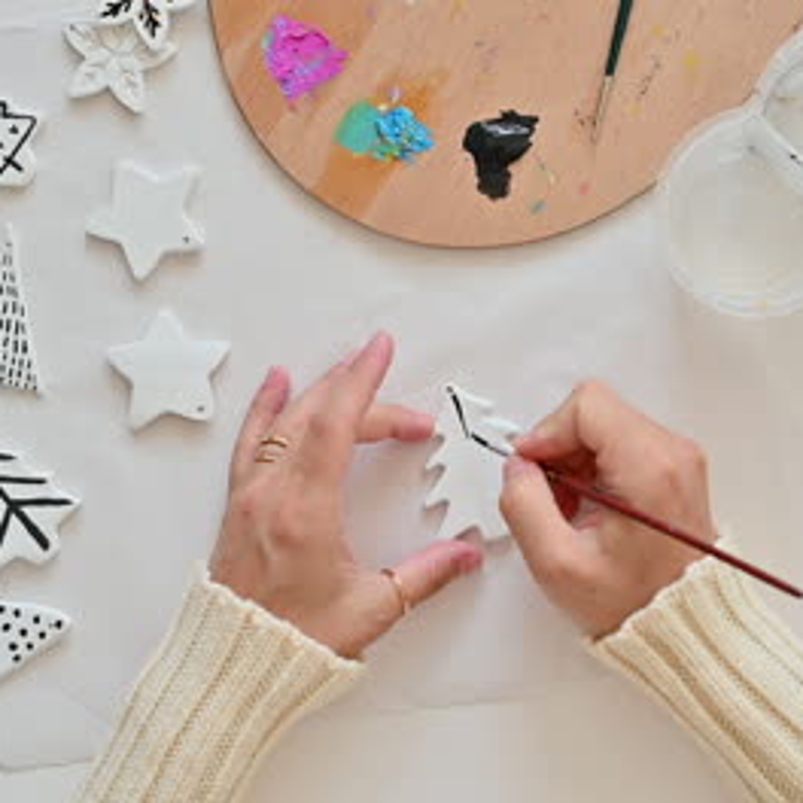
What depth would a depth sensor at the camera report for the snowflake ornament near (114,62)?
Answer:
35.1 inches
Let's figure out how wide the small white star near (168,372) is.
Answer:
1.8 inches
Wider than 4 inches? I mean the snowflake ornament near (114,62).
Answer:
No
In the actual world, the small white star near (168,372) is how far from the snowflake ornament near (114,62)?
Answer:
5.3 inches
